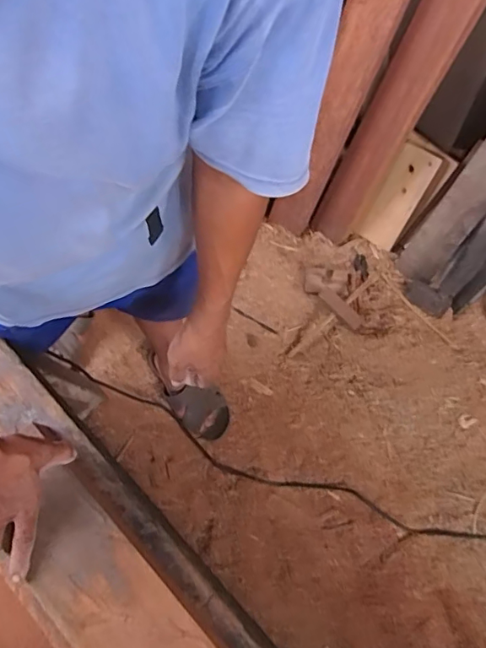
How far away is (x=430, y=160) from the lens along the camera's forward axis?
4.280ft

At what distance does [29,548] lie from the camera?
1.906 feet

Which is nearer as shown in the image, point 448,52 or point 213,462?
point 448,52

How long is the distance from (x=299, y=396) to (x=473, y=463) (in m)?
0.455

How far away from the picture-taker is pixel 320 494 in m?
1.234

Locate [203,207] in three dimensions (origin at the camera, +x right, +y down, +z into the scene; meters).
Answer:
(-0.039, -0.115, 0.504)

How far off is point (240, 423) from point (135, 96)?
3.535ft

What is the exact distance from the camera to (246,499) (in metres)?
1.230

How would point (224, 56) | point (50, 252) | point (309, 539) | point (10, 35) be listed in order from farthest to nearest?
1. point (309, 539)
2. point (50, 252)
3. point (224, 56)
4. point (10, 35)

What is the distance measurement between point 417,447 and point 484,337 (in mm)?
354

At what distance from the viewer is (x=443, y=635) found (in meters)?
1.139

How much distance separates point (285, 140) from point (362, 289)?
3.453ft

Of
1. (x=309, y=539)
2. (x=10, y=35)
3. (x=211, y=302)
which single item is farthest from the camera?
(x=309, y=539)

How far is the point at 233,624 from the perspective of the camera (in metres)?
0.615

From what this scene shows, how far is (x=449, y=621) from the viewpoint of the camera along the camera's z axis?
1.147 meters

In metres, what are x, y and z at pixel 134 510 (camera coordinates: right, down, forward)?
(-0.141, 0.241, 0.659)

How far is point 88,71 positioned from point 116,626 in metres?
0.565

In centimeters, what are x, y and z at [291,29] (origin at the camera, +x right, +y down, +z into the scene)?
(2.6, -15.8, 27.3)

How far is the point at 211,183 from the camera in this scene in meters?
0.467

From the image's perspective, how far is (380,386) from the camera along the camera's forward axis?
4.238 feet

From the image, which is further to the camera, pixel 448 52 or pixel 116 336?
pixel 116 336

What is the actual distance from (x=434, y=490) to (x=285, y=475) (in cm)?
35.8

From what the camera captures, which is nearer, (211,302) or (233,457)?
(211,302)
